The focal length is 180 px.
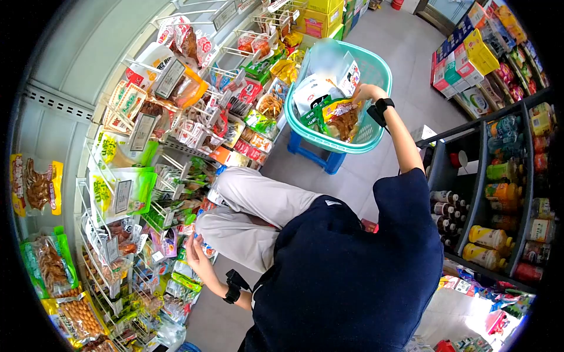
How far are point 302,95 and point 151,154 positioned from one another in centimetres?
51.8

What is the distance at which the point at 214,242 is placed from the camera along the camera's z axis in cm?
56.7

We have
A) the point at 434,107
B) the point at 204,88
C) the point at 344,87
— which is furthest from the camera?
the point at 434,107

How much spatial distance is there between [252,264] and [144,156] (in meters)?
0.500

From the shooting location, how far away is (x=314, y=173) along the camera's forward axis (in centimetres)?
118.1

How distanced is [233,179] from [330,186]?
0.713 metres

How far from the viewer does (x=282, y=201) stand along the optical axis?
0.600m

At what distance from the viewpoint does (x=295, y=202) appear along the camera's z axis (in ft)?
1.927

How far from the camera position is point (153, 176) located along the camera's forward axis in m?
0.463

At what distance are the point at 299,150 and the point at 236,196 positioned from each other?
616 millimetres

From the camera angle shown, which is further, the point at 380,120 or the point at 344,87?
the point at 344,87

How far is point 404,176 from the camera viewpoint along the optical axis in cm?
33.2

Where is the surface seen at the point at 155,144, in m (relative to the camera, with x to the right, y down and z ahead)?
(-0.405, -0.089, 0.450)

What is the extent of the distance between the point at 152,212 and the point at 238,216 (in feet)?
1.243

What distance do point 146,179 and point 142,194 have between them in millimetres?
53

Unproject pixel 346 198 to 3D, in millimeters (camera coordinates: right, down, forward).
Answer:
(383, 157, 1093)

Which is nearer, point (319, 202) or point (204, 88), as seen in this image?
point (204, 88)

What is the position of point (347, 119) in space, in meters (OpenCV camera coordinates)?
(0.238, -0.207, 0.650)

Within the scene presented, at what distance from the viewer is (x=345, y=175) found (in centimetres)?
118.6

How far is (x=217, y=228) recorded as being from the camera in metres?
0.577

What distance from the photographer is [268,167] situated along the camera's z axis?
115.4 centimetres

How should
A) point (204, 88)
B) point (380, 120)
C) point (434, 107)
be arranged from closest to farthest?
point (380, 120), point (204, 88), point (434, 107)

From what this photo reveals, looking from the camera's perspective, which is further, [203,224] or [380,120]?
[203,224]
